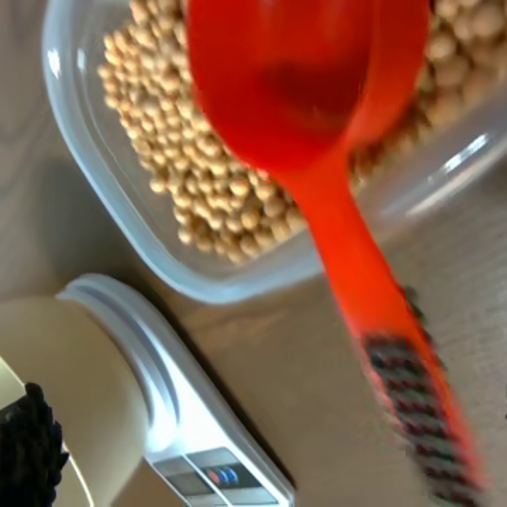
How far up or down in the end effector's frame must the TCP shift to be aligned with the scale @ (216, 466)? 20.8 cm down
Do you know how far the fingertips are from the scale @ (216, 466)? 26.7 cm
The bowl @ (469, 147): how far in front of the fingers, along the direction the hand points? 2.6 cm
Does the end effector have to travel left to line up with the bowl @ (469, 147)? no
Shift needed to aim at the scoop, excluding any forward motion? 1.1 cm to the right, then 6.6 cm up
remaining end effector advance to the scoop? 6.2 cm
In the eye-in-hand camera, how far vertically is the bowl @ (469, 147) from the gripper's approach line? 5.1 cm up
